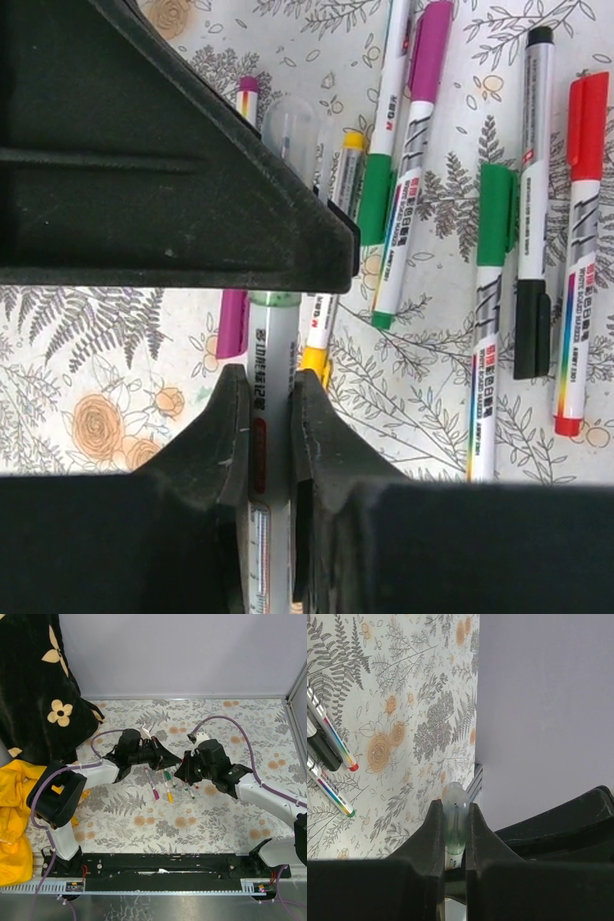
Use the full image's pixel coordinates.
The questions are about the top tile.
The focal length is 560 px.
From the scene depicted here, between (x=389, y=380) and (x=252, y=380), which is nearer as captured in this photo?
(x=252, y=380)

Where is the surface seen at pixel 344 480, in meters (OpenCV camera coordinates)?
(0.005, 0.024, 0.076)

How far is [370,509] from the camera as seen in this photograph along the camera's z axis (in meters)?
0.041

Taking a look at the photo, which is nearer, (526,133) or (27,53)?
(27,53)

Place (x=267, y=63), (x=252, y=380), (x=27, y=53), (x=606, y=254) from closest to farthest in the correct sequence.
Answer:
(x=27, y=53) < (x=252, y=380) < (x=606, y=254) < (x=267, y=63)

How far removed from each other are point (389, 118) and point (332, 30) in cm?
5.8

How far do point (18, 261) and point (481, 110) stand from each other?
0.660 ft

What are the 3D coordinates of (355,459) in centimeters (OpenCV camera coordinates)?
(0.7, 2.3, 8.5)

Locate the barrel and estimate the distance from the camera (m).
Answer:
(272, 361), 0.133 m

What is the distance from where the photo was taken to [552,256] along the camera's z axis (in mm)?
231

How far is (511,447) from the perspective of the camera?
238mm

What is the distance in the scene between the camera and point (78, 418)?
0.329 meters

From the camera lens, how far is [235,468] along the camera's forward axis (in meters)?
0.084

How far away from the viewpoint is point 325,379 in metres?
0.266

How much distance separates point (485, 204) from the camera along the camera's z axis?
9.09 inches

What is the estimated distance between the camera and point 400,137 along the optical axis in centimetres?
25.2

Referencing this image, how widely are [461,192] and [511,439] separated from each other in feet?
0.353

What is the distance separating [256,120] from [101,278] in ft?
0.639
